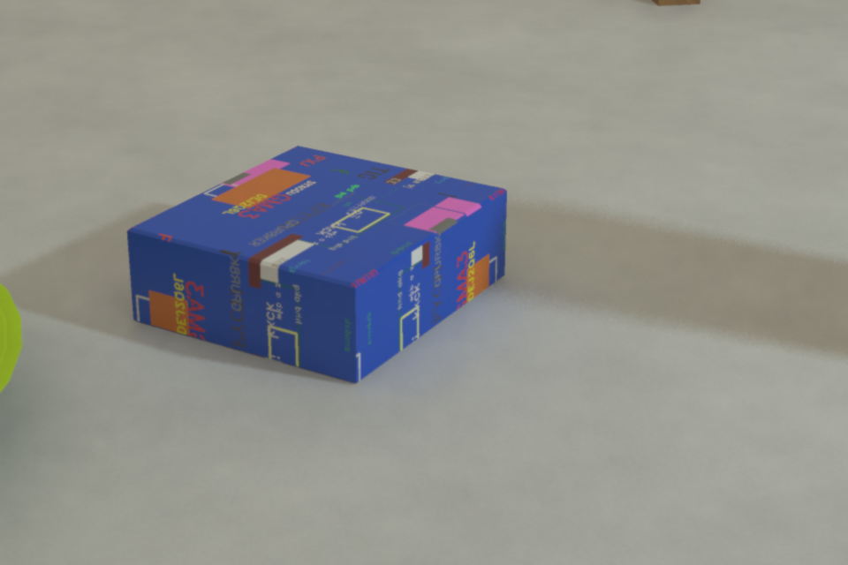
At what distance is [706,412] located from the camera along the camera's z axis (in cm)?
39.1

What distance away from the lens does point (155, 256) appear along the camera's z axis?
16.62 inches

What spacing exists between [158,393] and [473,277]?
9.6cm

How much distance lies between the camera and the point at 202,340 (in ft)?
1.394

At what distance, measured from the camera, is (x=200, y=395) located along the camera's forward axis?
15.65 inches

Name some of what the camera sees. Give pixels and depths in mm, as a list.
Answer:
- box (319, 259): 405 mm

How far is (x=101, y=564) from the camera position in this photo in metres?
0.330

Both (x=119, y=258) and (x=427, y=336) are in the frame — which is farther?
(x=119, y=258)

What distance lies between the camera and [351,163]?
47.0 cm

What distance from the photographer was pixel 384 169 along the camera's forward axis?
46.6cm

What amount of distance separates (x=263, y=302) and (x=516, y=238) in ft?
0.353

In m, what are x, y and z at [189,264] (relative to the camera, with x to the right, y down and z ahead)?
(-0.060, -0.005, 0.417)

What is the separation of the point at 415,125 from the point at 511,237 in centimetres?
11.0

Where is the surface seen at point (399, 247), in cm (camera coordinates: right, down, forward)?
(-0.6, -0.9, 41.3)

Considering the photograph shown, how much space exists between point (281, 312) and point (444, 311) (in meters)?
0.050

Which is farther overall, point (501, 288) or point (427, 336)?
point (501, 288)

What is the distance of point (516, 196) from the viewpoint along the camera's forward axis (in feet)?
1.715

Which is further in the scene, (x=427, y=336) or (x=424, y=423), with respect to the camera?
(x=427, y=336)
